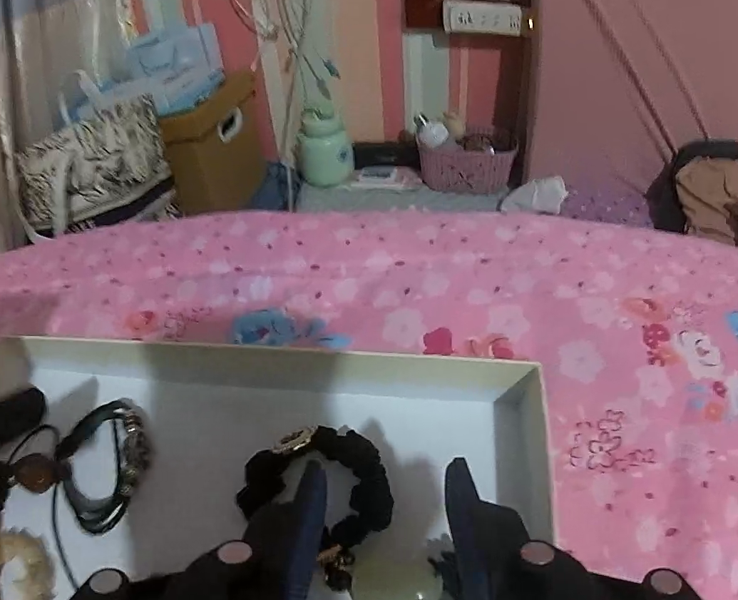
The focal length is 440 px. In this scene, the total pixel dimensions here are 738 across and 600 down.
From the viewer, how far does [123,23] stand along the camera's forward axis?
2.255 feet

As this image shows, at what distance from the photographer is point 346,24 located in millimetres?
694

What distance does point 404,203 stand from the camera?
0.837m

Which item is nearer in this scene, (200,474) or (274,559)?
(274,559)

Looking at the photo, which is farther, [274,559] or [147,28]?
[147,28]

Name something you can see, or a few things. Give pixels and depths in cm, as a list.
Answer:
- pale green jade pendant (400, 598): 13.6 cm
- green bottle (321, 155): 85.0 cm
- cardboard box (211, 138): 68.8 cm
- bedspread (703, 459): 15.8 cm
- pink basket (468, 163): 80.1 cm
- black scrunchie (366, 477): 17.2 cm

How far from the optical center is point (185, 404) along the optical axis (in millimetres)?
210

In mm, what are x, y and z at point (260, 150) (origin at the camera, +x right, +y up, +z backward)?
(-228, 320, -876)

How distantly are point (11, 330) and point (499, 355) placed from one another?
1.114ft

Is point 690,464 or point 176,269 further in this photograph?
point 176,269

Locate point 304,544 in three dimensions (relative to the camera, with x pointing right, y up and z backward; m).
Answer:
(-0.014, -0.052, -0.084)

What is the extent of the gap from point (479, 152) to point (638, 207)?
0.326m

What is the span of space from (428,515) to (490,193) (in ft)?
2.499

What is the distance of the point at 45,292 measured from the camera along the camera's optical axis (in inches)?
10.63

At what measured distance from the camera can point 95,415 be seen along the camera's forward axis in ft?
0.658

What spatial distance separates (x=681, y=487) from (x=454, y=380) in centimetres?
12.2

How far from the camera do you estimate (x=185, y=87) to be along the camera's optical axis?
0.666m

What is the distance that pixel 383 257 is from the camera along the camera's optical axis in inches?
10.29
